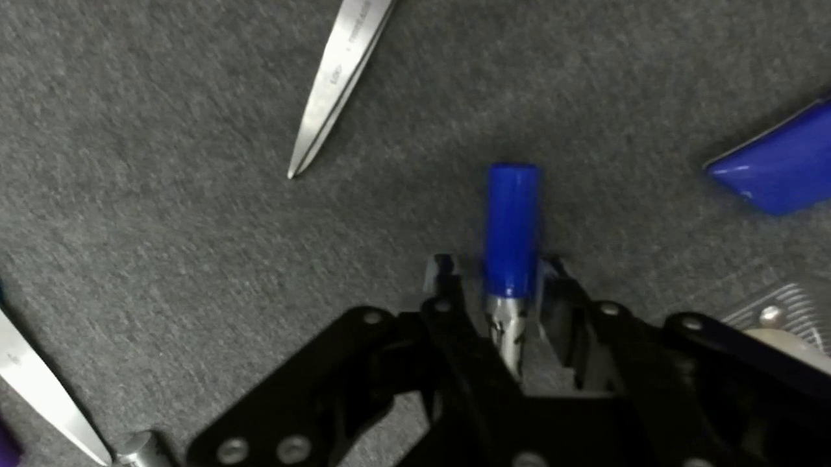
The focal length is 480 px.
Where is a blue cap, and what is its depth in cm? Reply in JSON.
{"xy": [511, 177], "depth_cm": 15.4}
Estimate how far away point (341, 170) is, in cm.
16.9
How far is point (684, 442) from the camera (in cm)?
7.3
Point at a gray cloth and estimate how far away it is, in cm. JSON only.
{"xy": [186, 260], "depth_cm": 18.1}
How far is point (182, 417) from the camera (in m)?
0.205
